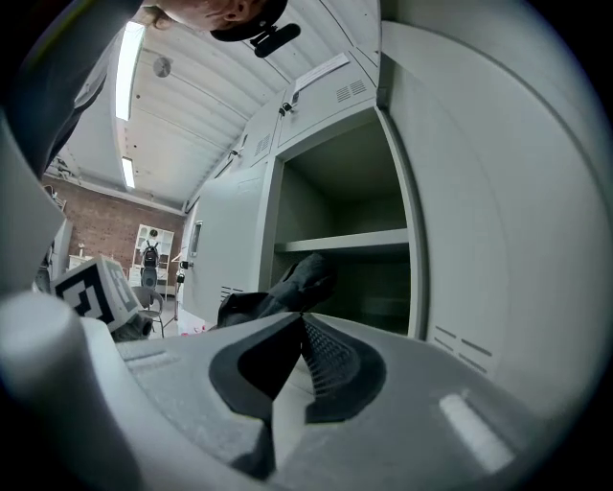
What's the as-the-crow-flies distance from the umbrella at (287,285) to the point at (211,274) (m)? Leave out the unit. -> 0.242
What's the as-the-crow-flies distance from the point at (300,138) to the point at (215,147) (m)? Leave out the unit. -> 2.537
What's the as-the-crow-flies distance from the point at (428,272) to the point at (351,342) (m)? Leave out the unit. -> 0.109
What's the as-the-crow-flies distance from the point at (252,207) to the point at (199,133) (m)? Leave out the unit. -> 2.454
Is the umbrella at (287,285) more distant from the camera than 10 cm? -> Yes
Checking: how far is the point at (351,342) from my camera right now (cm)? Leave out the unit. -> 6.1
